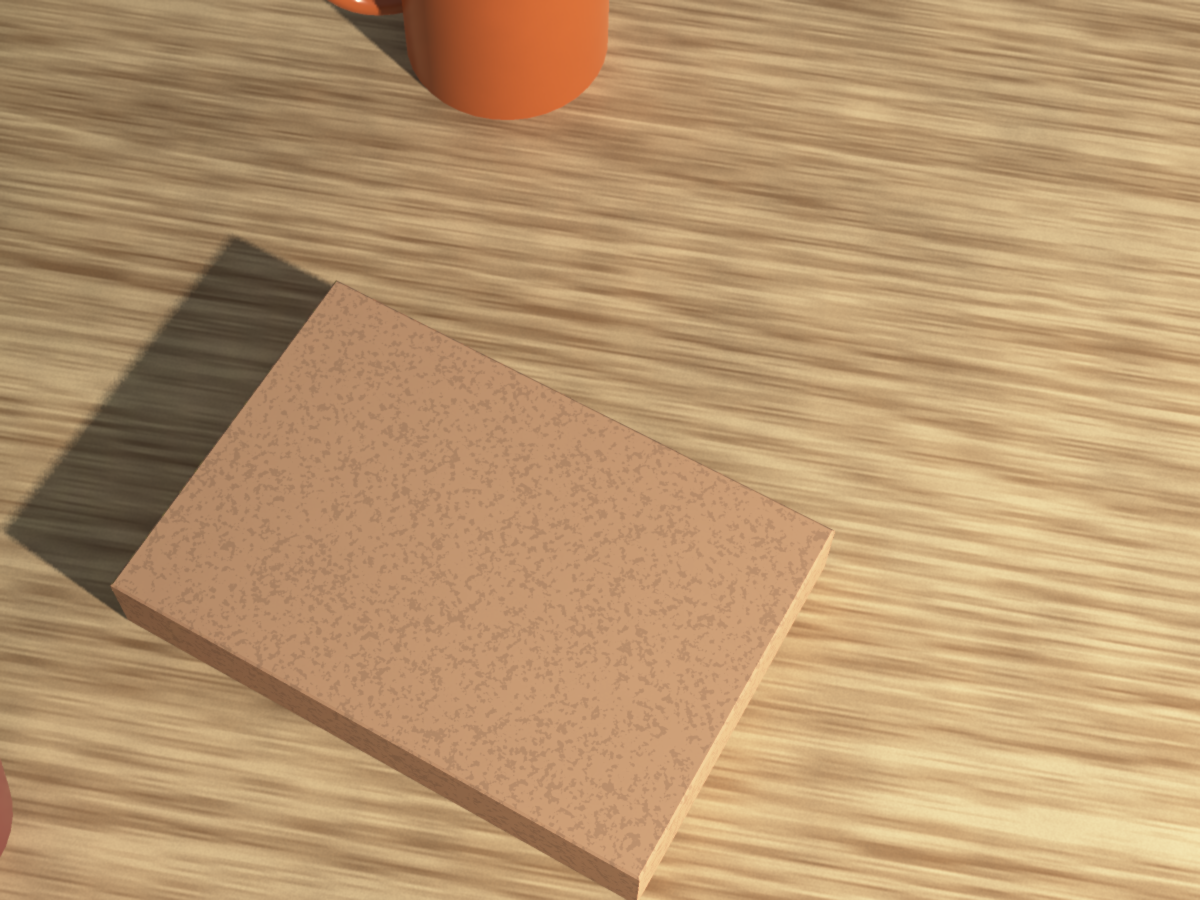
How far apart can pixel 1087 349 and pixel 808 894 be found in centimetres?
22.8

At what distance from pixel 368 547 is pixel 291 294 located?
0.124 meters

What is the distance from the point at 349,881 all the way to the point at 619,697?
10.3cm

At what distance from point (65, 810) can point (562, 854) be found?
0.524 feet

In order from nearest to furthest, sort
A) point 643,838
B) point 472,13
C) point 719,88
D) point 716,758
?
1. point 643,838
2. point 716,758
3. point 472,13
4. point 719,88

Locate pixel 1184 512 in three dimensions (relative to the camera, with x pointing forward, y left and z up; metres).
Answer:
(0.676, -0.203, -0.022)

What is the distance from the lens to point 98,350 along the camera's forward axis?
2.291ft

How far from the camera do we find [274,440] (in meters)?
0.649

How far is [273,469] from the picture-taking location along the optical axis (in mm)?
644

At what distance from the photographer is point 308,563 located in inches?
24.74

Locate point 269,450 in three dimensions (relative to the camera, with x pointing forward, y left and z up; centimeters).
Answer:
(64.7, 11.0, 0.0)

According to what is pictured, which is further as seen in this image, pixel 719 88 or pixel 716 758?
pixel 719 88

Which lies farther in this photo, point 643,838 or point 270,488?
point 270,488

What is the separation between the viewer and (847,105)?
29.68 inches

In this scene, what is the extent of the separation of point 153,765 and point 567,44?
0.299 m

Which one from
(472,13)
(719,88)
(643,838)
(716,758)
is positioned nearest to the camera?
(643,838)

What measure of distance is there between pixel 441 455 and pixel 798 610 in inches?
5.10

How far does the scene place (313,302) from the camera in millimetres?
709

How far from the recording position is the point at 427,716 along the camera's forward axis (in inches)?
23.84

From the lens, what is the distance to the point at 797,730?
63.7 centimetres

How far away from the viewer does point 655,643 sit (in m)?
0.618

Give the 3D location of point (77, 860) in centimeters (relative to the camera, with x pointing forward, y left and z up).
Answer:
(61.4, 16.5, -12.9)
